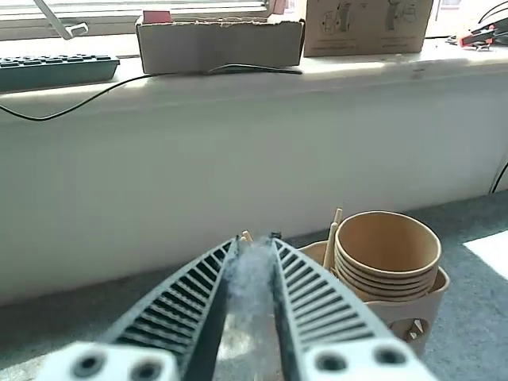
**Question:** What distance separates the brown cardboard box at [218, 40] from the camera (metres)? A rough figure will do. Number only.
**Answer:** 0.39

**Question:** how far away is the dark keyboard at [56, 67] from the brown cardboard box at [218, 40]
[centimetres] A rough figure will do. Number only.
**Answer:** 17

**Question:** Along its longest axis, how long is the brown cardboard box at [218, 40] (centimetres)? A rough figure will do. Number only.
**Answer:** 18

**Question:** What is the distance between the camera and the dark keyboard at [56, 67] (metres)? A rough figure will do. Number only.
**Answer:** 0.37

